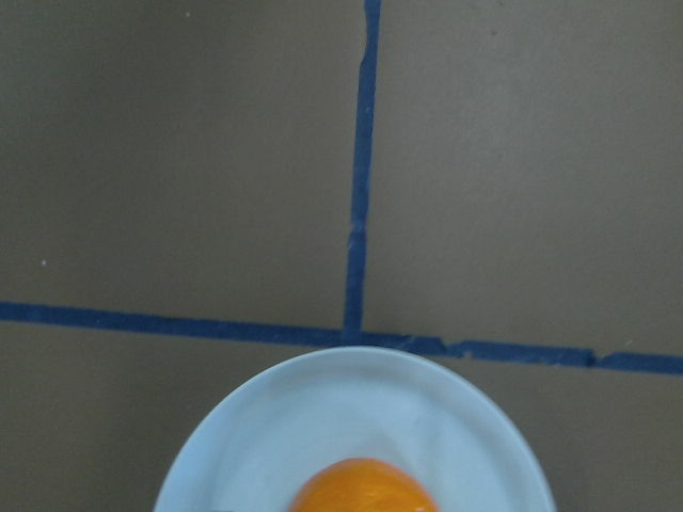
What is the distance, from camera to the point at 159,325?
0.261m

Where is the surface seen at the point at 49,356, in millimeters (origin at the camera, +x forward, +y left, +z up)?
(257, 153, -54)

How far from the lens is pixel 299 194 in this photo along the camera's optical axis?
0.277 meters

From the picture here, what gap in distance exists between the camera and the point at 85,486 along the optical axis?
0.245m

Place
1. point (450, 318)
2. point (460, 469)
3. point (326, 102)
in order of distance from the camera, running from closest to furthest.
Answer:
point (460, 469) < point (450, 318) < point (326, 102)

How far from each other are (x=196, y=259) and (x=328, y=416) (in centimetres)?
10.9

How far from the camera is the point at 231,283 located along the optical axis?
0.266m

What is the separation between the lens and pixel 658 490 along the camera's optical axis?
0.248m

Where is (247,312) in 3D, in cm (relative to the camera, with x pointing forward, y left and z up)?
(26.3, 5.1, -3.1)

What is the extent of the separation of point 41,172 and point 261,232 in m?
0.130

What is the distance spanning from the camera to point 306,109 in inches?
11.32

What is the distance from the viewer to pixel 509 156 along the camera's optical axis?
283 millimetres

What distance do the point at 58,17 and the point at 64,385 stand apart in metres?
0.218

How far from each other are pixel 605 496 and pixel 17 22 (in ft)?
1.391

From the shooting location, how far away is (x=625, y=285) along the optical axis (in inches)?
10.55

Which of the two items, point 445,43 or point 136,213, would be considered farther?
point 445,43

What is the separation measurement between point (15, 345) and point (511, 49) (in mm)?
325

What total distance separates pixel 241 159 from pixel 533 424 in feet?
0.694

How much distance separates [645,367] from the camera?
25.9 centimetres

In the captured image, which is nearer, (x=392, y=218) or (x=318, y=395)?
(x=318, y=395)

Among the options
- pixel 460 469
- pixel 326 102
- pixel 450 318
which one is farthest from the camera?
pixel 326 102

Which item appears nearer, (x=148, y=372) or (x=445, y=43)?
(x=148, y=372)

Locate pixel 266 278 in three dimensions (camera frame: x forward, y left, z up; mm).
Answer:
(267, 41, -13)
